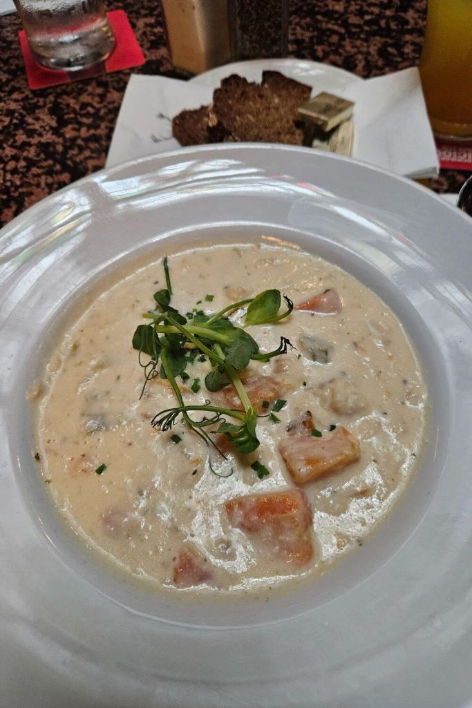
width across the pea shoot garnish at column 222, row 360 - 68 mm
the creamy seafood chowder width across - 158 mm
longest extent of the folded napkin at column 372, row 119 - 180 mm
